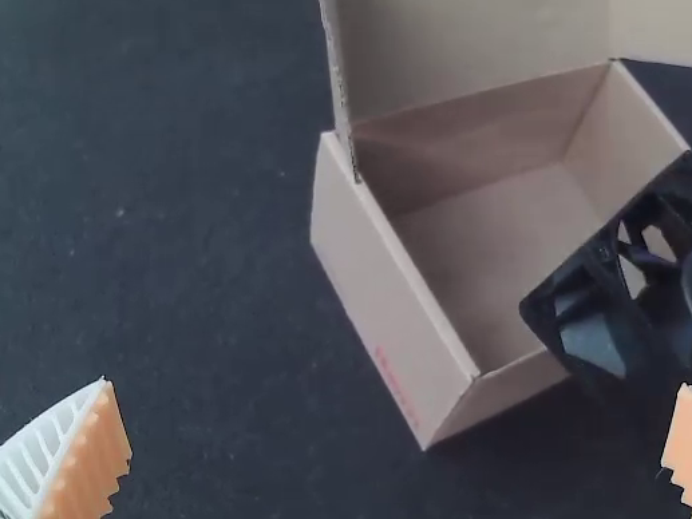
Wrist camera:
[request] What's the z-distance of the surface at [376, 372] from the camera in meters?
[reply] 0.360
[request] I want to know how far the surface at [90, 420] is from the surface at [348, 171]. Use meters.
[reply] 0.207
[request] What's the length of the vector from the surface at [376, 372] to the surface at [177, 50] in meters?
[reply] 0.255
[request] Does the camera see the surface at [149, 92] from a shorter distance than the surface at [90, 420]? Return a boolean.
[reply] false
[request] What distance separates the surface at [177, 50] from the camera in meters?
[reply] 0.462
[request] How much distance separates the camera from the surface at [352, 6] in meters?
[reply] 0.284
[request] Looking at this photo, what's the depth of the surface at [348, 171] in meters?
[reply] 0.307
